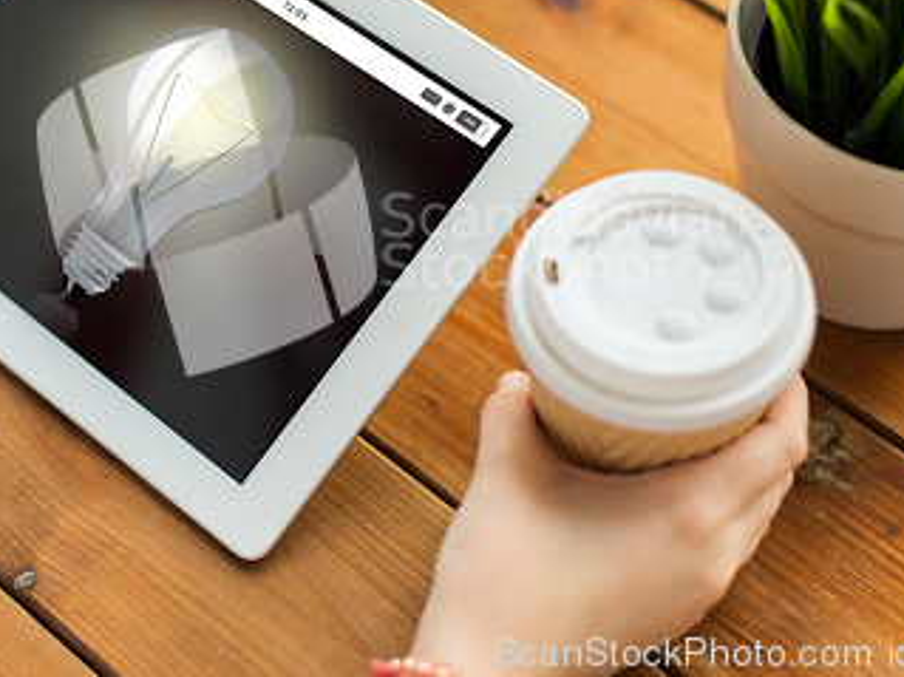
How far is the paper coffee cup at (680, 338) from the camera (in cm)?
35.2
